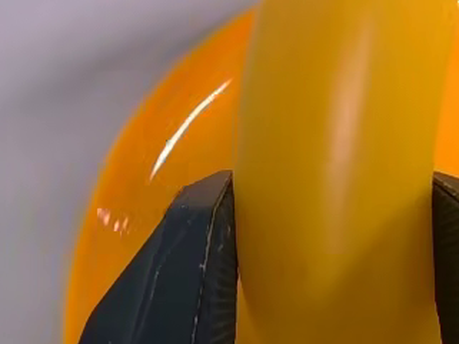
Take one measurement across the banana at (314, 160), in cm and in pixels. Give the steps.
Real size ≈ 3.2 cm
Endpoints: (235, 154), (432, 170)
Size in the image = √((432 − 235)² + (170 − 154)²) = 198 px
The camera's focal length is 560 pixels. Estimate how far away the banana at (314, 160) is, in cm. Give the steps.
Depth = focal length × real size ÷ size in the image = 560 × 3.2 ÷ 198 = 9.1 cm
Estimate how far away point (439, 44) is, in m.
0.10
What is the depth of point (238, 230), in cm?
9.1
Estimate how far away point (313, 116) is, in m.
0.09
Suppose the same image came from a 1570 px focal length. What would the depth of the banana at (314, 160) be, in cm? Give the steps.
Depth = focal length × real size ÷ size in the image = 1570 × 3.2 ÷ 198 = 25.4 cm
